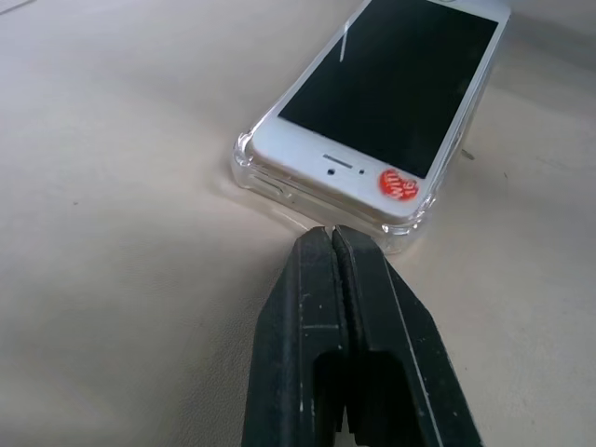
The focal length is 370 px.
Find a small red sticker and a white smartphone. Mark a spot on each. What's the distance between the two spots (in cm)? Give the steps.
Small red sticker: pixel (400, 188), depth ~ 10.4 cm
White smartphone: pixel (367, 126), depth ~ 11.5 cm
Difference across the image ~ 2.2 cm
Depth difference = 11.5 - 10.4 = 1.1 cm
Distance = sqrt(difference across the image**2 + depth difference**2) = sqrt(2.2**2 + 1.1**2) = 2.5 cm
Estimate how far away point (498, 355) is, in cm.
9.3
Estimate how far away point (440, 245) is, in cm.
11.1
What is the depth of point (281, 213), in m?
0.112
